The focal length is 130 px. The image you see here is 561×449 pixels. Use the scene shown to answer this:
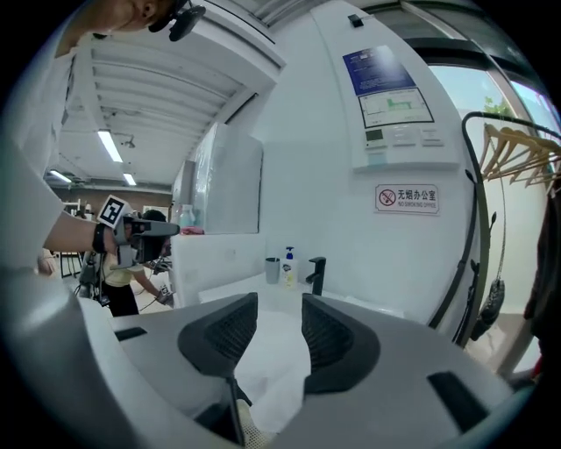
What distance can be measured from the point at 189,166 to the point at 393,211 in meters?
1.323

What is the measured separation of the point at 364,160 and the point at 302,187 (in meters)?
0.326

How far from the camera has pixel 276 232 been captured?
799 mm

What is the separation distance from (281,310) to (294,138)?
902 mm

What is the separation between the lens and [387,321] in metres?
0.052

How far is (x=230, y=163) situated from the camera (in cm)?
71.4

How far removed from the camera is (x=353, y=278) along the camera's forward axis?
50.6 cm

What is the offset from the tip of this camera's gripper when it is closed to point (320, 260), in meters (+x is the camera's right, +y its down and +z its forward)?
(0.161, 0.072, 0.383)

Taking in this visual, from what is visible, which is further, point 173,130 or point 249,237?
point 173,130

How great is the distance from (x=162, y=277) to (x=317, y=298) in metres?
2.798

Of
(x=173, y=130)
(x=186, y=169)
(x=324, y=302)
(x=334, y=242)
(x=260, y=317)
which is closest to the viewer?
(x=324, y=302)

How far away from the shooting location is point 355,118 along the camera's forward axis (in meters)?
0.447

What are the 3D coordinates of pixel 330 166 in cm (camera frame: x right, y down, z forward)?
(23.9, -30.1, 57.8)

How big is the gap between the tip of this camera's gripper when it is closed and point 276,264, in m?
0.524

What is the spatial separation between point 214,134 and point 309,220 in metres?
0.730

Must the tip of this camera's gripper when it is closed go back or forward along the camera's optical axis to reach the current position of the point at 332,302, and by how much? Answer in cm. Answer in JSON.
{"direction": "back", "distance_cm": 2.1}

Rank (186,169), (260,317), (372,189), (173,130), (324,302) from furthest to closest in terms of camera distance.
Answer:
(173,130) → (186,169) → (372,189) → (260,317) → (324,302)

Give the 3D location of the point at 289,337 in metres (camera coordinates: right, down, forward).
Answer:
(0.030, 0.356, 0.359)

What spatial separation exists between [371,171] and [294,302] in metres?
0.627

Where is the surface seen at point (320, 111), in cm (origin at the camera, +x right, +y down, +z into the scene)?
(22.8, -66.9, 59.0)

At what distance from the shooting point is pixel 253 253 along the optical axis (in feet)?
2.553

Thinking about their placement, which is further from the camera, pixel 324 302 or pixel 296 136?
pixel 296 136

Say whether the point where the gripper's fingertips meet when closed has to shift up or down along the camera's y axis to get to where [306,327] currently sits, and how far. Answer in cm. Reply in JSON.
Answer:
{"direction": "down", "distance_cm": 3.0}

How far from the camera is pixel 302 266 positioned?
674 millimetres

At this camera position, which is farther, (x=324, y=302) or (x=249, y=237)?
(x=249, y=237)

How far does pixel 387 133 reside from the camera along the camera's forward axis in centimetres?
36.7

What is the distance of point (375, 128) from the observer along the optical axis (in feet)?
1.294
